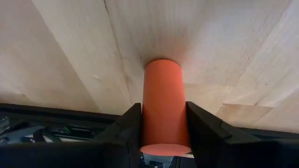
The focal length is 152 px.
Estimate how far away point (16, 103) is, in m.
0.207
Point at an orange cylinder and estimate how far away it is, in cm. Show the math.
Pixel: (162, 94)
Opposite edges: (142, 107), (185, 107)
Apparent size = 185 - 142 = 43 px
Physical size ≈ 2.6 cm
Depth = focal length · physical size / apparent size = 152 · 2.6 / 43 = 9.2 cm
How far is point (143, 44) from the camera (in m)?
0.104
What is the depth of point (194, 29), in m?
0.091
